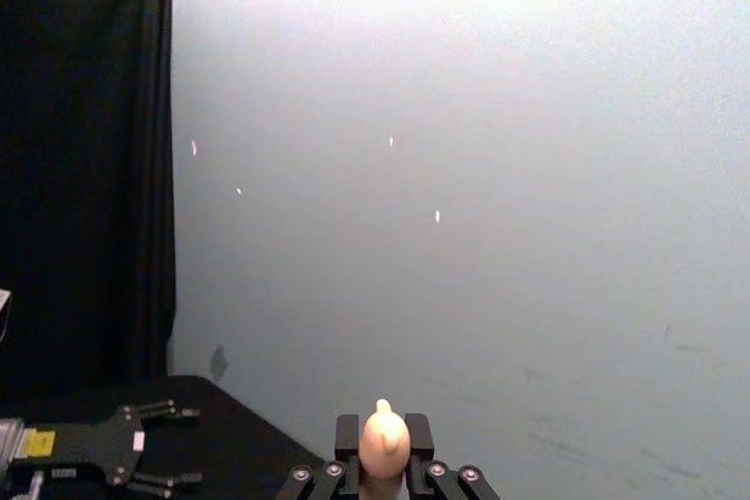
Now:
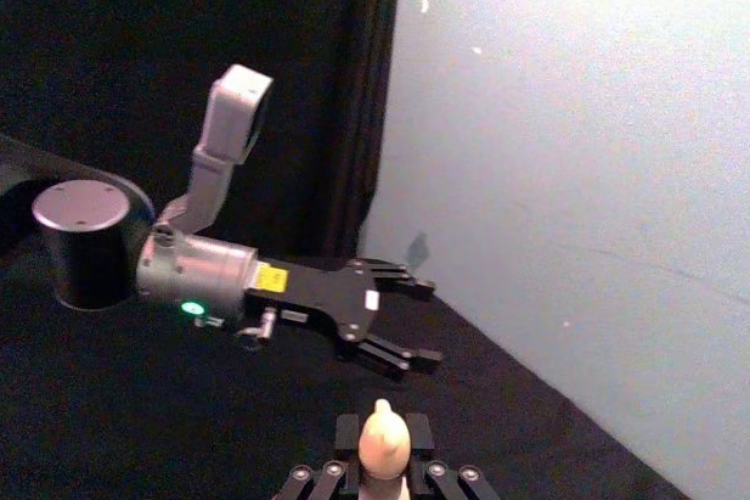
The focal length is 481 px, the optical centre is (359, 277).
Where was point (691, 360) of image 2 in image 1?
hidden
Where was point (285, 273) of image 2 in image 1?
[52, 434]
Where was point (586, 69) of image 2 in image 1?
[313, 212]
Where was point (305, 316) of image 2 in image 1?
[74, 471]
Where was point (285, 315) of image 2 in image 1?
[54, 474]
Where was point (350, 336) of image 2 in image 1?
[117, 480]
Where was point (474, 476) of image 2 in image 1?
on the gripper
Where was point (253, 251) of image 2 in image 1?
[16, 422]
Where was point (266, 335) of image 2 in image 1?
[34, 499]
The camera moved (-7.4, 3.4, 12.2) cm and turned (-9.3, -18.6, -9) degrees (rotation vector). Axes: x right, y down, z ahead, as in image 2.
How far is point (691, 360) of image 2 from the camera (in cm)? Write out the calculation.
Same point in image 1: hidden, so can't triangulate
Depth by eye ≈ 42.2 cm
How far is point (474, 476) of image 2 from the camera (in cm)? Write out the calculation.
Same point in image 1: it moves with the camera, so can't triangulate
Depth by eye ≈ 13.2 cm
